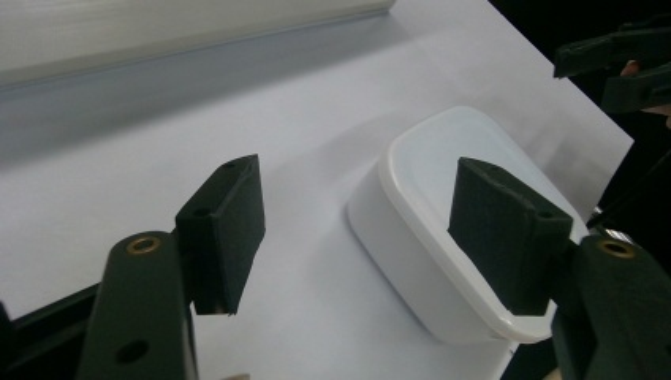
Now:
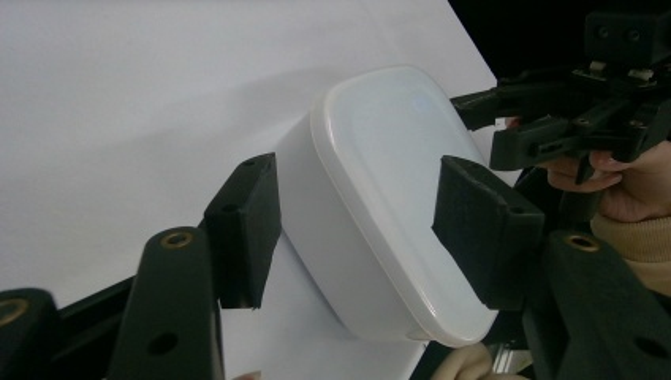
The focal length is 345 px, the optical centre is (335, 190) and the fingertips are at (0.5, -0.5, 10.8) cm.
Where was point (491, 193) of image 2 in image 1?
[516, 197]
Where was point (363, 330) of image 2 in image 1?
[444, 333]
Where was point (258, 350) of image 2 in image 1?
[337, 356]
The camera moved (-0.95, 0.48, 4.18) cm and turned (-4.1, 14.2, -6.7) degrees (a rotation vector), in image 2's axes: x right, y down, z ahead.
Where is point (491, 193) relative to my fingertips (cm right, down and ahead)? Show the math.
Match in image 1: (516, 197)
Lens distortion: small
With the camera's turn undone = (516, 197) rotated by (4.1, -14.2, 6.7) degrees = (417, 187)
Shift in x = 417 - 491 = -74 px
Pixels from centre = 417 - 335 = 82 px
Depth = (focal length × move right - pixels from centre × move ahead) / shift = (345 × (-0.95) - 82 × 4.18) / (-74) = (-327.75 - 342.76) / (-74) = -670.51 / (-74) = 9.1 cm
Right of the camera = (x - centre x) × depth / focal length = (491 - 335) × 9.1 / 345 = 4.1 cm
Down from the camera = (y - centre y) × depth / focal length = (193 - 190) × 9.1 / 345 = 0.1 cm
Offset = (right, down, depth) - fingertips = (4.1, 0.1, 9.1) - (0.5, -0.5, 10.8) = (3.6, 0.6, -1.7) cm
Between the fingers? maybe
